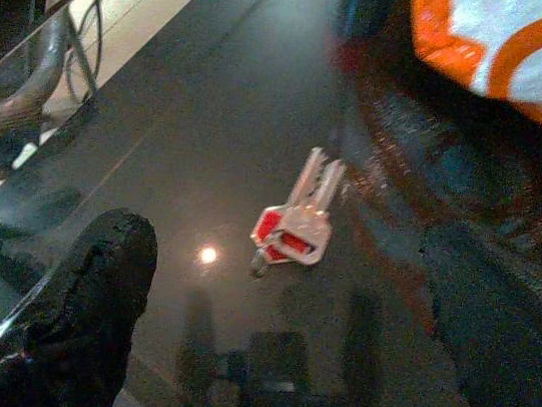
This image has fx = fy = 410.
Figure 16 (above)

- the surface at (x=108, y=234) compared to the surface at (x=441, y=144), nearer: The surface at (x=108, y=234)
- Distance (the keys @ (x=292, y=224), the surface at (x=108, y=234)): 3 inches
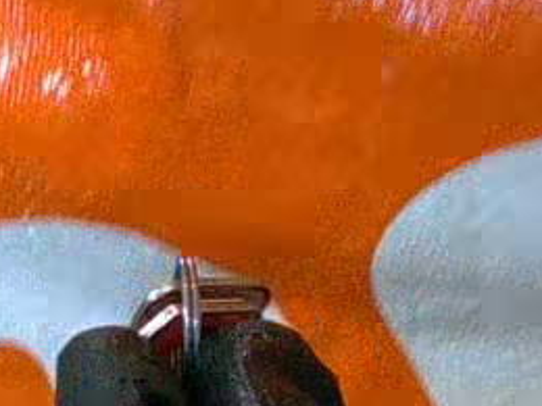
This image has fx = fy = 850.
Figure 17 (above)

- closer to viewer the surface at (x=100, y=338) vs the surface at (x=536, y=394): The surface at (x=100, y=338)
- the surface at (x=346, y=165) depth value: 6 inches
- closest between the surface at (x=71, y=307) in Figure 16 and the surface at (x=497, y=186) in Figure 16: The surface at (x=71, y=307) in Figure 16
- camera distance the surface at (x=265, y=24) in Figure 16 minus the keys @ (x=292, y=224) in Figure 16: 3 inches
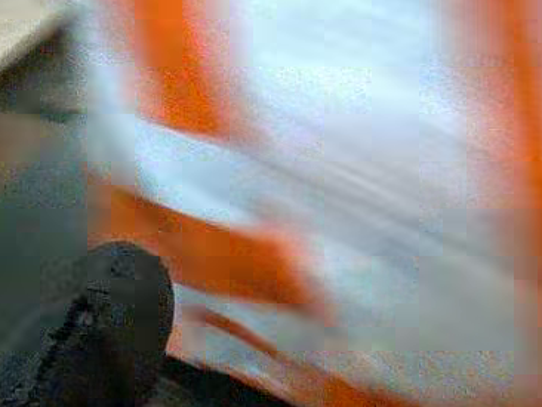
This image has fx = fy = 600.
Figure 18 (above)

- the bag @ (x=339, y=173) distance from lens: 6 inches
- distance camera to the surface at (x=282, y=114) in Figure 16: 8 inches
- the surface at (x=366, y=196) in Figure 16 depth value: 7 inches
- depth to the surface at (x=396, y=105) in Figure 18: 6 inches
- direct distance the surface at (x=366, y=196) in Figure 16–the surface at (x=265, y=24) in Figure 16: 5 inches
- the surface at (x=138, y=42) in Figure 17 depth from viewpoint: 6 inches
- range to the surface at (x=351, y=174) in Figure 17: 6 inches
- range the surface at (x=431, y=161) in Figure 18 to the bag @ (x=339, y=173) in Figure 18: 1 inch
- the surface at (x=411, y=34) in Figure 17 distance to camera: 6 inches
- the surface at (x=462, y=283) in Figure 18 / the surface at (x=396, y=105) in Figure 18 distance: 2 inches
